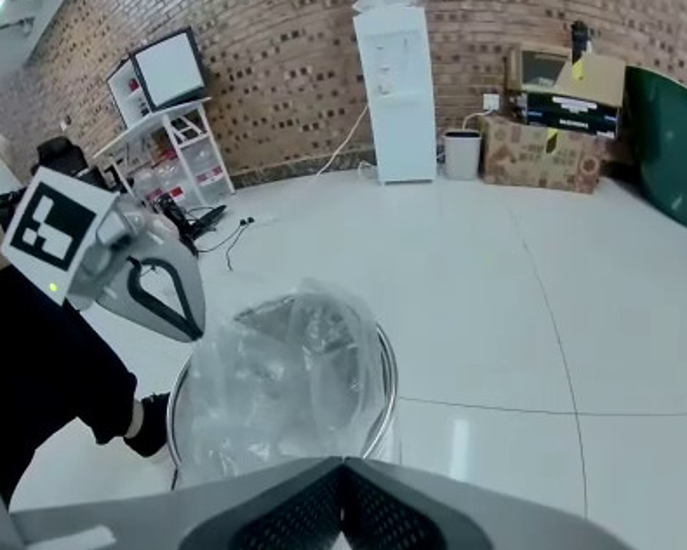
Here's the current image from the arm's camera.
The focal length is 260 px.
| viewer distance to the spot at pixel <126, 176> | 1.902 m. |
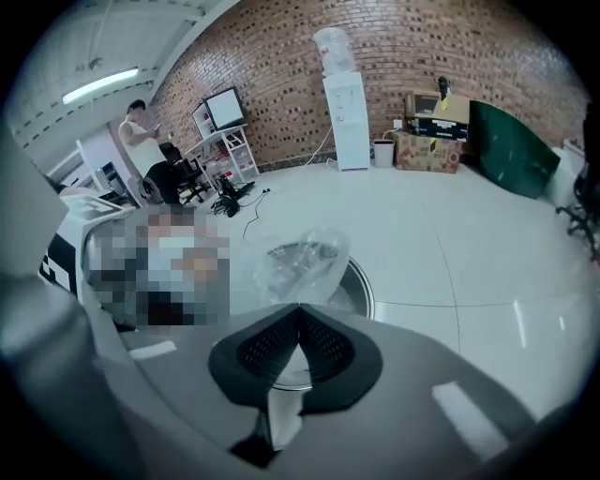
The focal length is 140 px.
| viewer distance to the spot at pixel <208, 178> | 2.041 m. |
